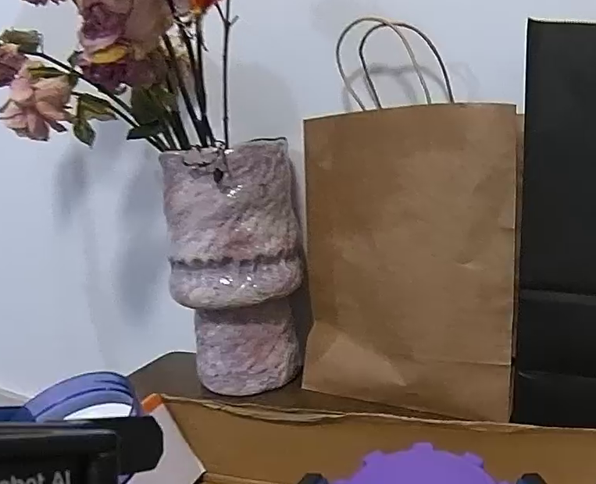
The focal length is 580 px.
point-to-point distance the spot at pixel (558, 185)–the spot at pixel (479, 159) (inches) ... 3
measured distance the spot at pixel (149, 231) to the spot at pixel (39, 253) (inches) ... 11
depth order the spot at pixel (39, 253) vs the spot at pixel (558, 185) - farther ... spot at pixel (39, 253)
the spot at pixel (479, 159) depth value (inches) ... 18
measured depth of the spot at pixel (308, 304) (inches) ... 24
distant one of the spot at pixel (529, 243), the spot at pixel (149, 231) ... spot at pixel (149, 231)
